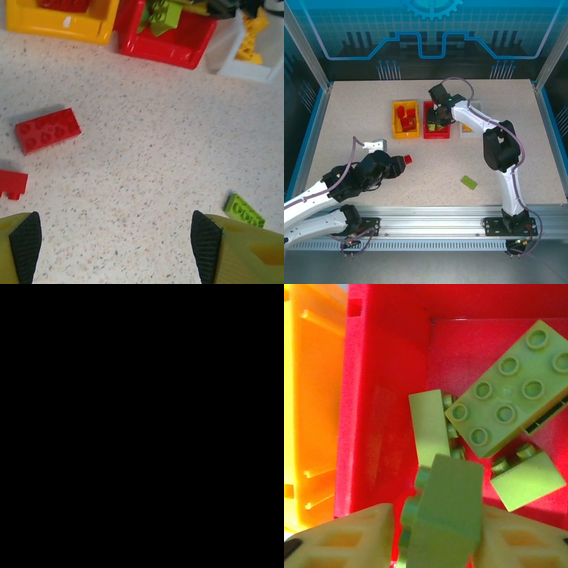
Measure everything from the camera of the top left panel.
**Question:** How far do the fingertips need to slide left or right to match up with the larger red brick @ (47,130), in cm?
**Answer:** About 7.3 cm to the left, I think.

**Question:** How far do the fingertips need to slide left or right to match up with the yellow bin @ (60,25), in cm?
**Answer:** About 6.5 cm to the left, I think.

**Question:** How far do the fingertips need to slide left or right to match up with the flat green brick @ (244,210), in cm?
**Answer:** About 18.4 cm to the right, I think.

